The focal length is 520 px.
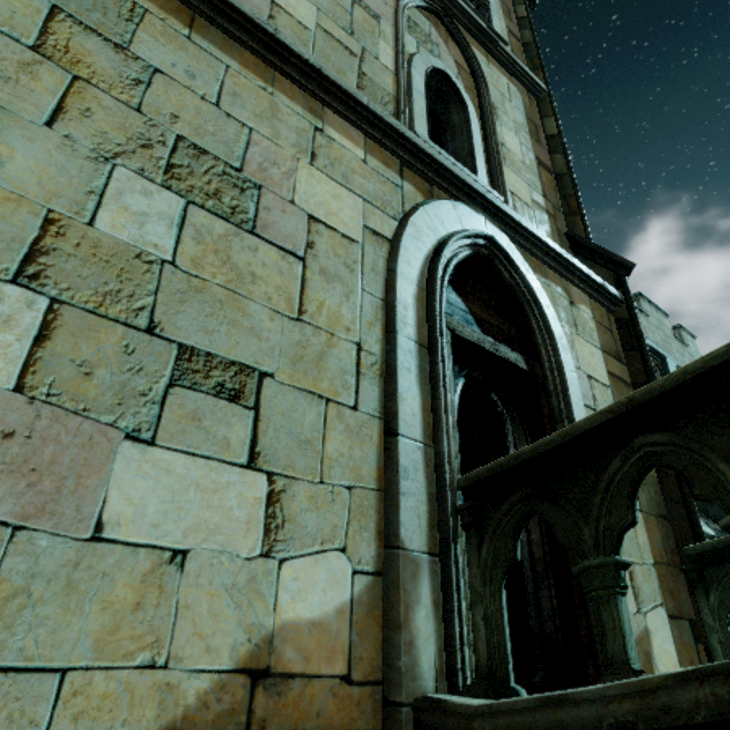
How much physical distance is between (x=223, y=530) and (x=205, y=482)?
24 centimetres

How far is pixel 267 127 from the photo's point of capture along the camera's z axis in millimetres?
3624

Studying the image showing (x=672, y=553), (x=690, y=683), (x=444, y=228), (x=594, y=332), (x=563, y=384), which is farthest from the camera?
(x=594, y=332)

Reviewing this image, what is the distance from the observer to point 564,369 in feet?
16.6

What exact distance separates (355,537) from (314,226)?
80.7 inches

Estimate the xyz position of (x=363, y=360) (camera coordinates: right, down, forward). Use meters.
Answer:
(-0.02, -0.04, 3.45)

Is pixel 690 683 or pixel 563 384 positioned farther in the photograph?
pixel 563 384

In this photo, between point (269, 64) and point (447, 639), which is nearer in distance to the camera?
point (447, 639)

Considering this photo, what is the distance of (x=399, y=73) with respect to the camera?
5741 mm

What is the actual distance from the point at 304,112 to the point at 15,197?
2382 mm

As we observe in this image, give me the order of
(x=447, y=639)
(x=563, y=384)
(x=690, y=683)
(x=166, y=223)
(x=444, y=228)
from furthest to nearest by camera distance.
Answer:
(x=563, y=384) → (x=444, y=228) → (x=447, y=639) → (x=166, y=223) → (x=690, y=683)

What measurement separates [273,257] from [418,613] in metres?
2.22

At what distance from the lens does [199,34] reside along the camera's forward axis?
3483mm

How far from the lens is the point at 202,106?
3.27 m

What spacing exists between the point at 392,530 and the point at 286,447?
806 mm

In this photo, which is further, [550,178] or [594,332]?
[550,178]

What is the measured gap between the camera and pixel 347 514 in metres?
2.94

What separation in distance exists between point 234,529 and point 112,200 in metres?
1.77

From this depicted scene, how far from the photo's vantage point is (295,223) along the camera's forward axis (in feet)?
11.4

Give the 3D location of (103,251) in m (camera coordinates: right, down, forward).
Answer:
(-1.29, -0.57, 2.49)

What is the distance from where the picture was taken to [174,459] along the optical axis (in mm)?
2391

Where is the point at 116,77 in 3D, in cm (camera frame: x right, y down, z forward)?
(-146, -169, 289)

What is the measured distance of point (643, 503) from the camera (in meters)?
5.43
